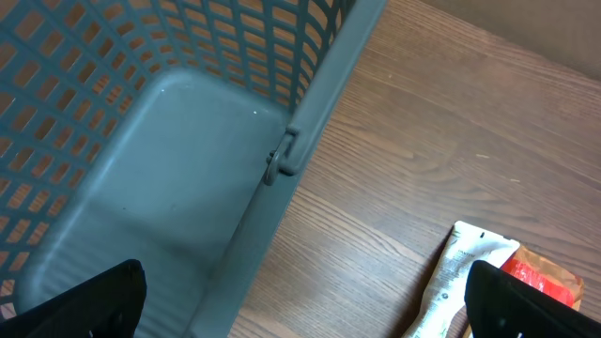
Q1. I need the depth offset of pixel (494, 56) relative to pixel (185, 221), please. (Unit: centimetres)
A1. 10.0 cm

Q2. I need the depth offset of pixel (367, 319) relative to pixel (24, 68), please. (Unit: centimetres)
A2. 10.0 cm

Q3. How far off is pixel (313, 287) from pixel (494, 56)? (Unit: centimetres)
A3. 45.0 cm

